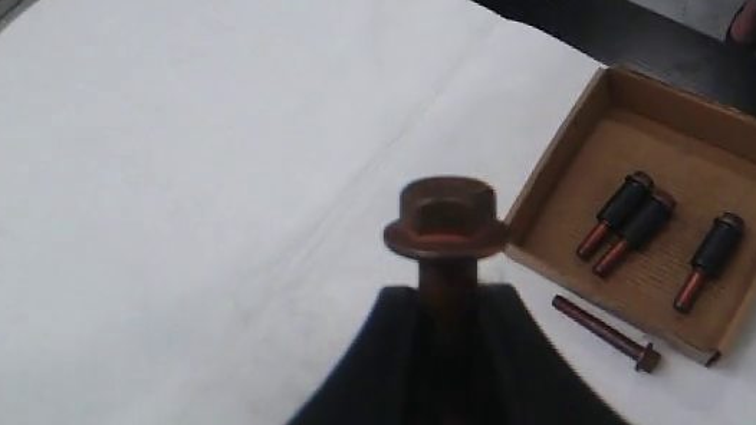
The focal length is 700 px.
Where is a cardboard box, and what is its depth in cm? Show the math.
Position in the image: (722, 161)
Edges: (605, 308), (712, 103)
Size in the image = √((712 - 605)² + (308 - 103)²) = 231 px
Physical size ≈ 16.1 cm
Distance from the camera = focal length × physical size / size in the image = 700 × 16.1 / 231 = 48.8 cm
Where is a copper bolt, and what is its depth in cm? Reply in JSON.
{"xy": [646, 358], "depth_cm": 44.5}
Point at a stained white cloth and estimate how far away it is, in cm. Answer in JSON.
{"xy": [217, 106], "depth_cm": 60.5}
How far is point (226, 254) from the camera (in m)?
0.54
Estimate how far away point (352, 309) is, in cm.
50.0
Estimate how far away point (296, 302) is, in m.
0.51
